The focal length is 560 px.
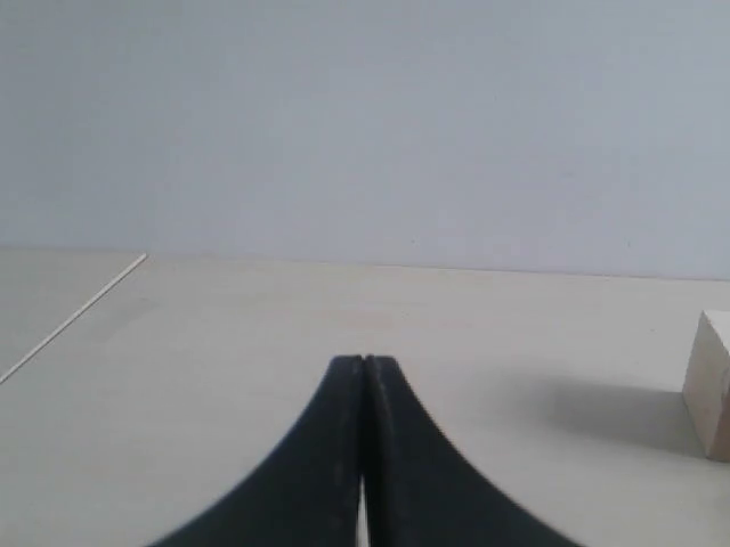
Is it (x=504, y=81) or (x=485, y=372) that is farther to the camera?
(x=504, y=81)

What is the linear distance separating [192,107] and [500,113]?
337 mm

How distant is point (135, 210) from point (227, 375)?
30.7cm

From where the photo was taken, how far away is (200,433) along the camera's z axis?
0.42 meters

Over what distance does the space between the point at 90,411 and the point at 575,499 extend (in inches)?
14.28

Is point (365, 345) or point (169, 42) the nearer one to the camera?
point (365, 345)

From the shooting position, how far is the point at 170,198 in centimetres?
68.4

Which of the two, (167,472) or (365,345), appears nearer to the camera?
(167,472)

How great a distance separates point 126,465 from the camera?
395mm

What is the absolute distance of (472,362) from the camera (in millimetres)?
508

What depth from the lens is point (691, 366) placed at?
1.475 feet

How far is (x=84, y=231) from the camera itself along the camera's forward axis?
0.72m

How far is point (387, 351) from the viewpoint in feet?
1.72

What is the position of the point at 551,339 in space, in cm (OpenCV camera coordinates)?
(18.3, 8.8, 54.6)

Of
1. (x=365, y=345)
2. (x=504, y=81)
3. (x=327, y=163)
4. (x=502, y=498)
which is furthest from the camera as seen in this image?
(x=327, y=163)

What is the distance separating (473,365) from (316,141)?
30.0cm

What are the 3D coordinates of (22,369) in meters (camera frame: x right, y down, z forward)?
(-0.301, 0.108, 0.502)

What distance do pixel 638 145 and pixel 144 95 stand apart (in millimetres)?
538

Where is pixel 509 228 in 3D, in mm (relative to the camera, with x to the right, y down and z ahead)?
(173, -23, 661)

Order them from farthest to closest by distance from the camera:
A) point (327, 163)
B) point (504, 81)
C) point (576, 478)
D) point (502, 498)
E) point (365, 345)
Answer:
point (327, 163) → point (504, 81) → point (365, 345) → point (576, 478) → point (502, 498)

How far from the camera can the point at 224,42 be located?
0.59m

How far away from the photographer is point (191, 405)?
45.5 centimetres

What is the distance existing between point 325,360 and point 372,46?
32.1cm
